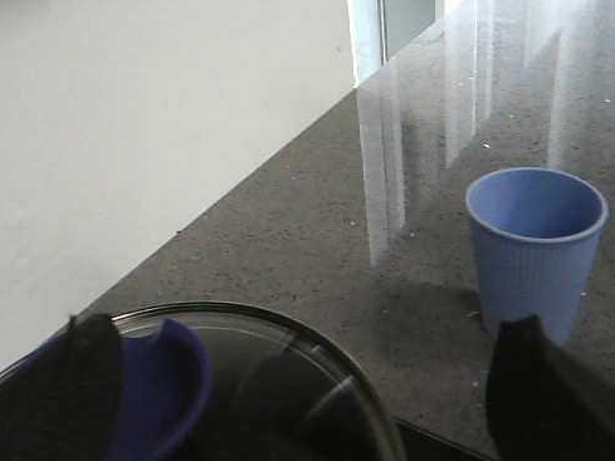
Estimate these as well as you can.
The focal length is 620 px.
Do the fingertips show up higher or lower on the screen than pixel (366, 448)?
higher
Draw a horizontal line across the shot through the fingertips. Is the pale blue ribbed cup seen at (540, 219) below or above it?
above
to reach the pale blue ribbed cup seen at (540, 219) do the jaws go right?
yes
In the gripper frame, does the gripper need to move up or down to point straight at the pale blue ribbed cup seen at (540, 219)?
down
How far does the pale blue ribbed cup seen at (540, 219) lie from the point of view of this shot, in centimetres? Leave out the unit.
42.3
